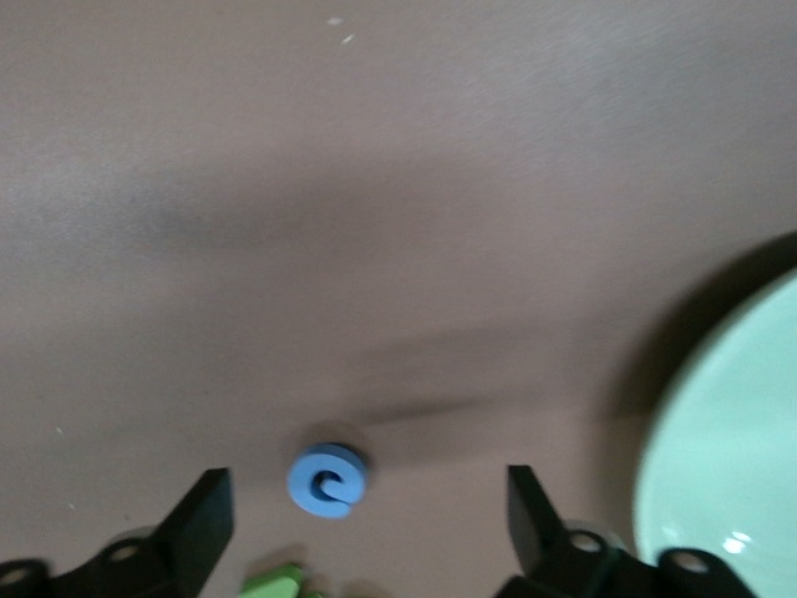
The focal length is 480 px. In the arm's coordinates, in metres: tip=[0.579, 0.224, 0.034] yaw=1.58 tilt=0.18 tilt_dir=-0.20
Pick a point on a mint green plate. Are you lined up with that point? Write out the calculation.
Mint green plate: at (717, 470)
Spot straight below the gripper: (377, 419)
Gap right in the picture ≈ 0.139 m
Gap up in the picture ≈ -0.018 m
Picture right, in the arm's axes = (cos(yaw), sin(yaw)) = (cos(1.58), sin(1.58)) = (-0.009, 1.000)
Picture up, in the arm's axes = (-sin(yaw), cos(yaw)) = (-1.000, -0.009)
Move = gap right × picture right + gap up × picture up = 0.139 × (-0.009, 1.000) + (-0.018) × (-1.000, -0.009) = (0.017, 0.139) m
Goal = tip + move = (0.579, 0.224) + (0.017, 0.139) = (0.596, 0.363) m
Length of the move = √(0.017² + 0.139²) = 0.140 m
Lined up (within 0.02 m)? 0.140 ≥ 0.02, so no
